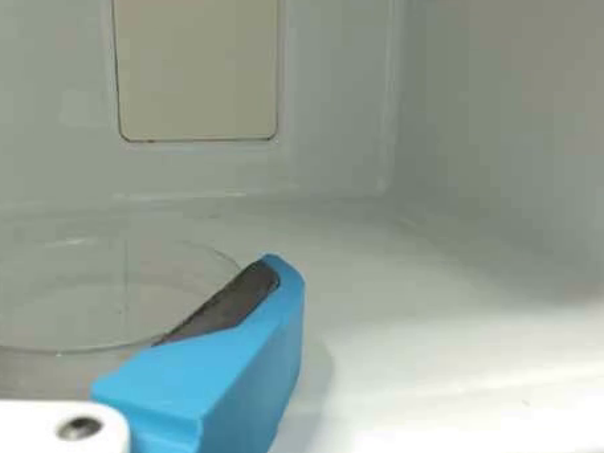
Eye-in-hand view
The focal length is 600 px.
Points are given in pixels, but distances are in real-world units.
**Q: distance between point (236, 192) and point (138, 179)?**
distance from point (236, 192) to point (138, 179) is roughly 4.8 centimeters

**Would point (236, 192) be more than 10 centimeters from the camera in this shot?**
Yes.

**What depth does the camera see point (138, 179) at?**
The camera is separated from point (138, 179) by 28.1 centimeters.

